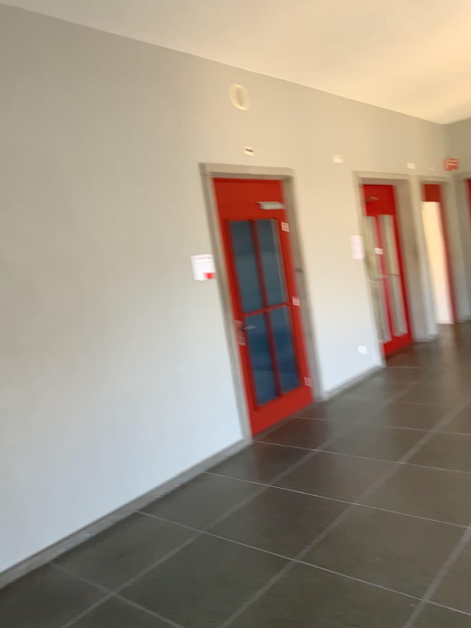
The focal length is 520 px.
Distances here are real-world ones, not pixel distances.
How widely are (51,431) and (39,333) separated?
2.00 feet

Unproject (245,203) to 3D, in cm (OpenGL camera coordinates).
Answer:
(10, 96, -486)

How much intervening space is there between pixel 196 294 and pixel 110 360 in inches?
38.8

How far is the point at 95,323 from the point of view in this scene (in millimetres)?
3521

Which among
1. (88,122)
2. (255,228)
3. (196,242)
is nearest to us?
(88,122)

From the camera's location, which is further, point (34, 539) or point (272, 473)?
point (272, 473)

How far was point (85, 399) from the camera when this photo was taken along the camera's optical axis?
3.42m

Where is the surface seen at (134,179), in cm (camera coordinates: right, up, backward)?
(-73, 94, -385)

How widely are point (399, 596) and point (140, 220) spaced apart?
2843 millimetres

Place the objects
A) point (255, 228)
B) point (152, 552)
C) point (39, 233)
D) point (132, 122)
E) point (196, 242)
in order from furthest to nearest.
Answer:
point (255, 228), point (196, 242), point (132, 122), point (39, 233), point (152, 552)

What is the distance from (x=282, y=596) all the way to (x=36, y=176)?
2.73m

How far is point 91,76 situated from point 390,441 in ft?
11.5

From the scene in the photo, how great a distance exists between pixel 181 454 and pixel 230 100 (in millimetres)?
3091

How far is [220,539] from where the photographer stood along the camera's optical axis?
3062mm

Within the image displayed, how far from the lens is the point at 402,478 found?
350cm

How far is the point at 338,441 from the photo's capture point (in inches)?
171

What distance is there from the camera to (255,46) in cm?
440

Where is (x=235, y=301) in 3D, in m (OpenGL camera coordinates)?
(0.01, 0.05, -4.62)

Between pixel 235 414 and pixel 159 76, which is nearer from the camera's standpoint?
pixel 159 76

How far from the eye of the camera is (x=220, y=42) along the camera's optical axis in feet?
13.8

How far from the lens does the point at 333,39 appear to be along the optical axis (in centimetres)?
428

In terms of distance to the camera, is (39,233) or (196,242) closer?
(39,233)

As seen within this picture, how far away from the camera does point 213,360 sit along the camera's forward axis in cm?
437
